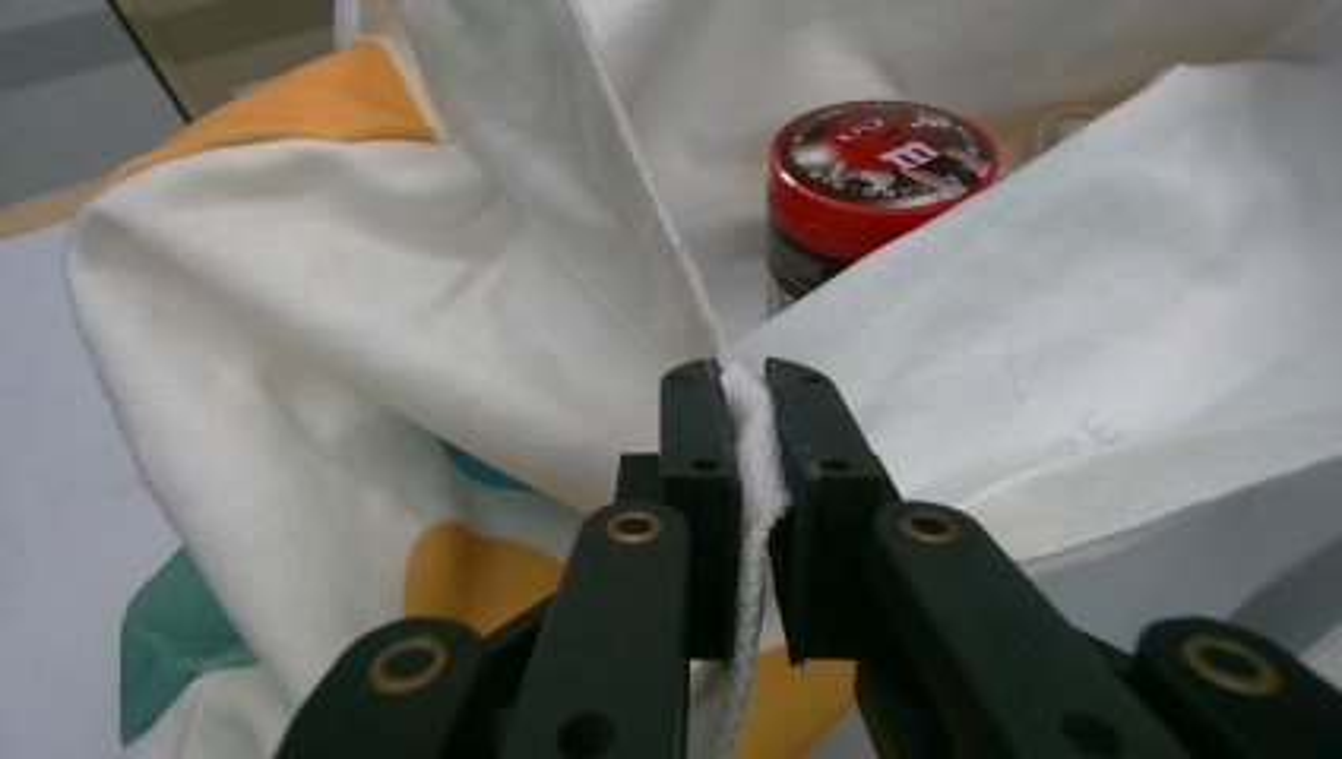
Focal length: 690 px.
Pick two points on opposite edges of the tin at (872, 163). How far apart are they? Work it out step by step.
Actual size ≈ 6.6 cm
Edges: (770, 224), (955, 115)
Apparent size = sqrt((955 - 770)^2 + (224 - 115)^2) = 215 px
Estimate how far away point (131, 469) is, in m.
0.237
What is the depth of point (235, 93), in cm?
120.6
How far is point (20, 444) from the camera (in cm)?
24.9
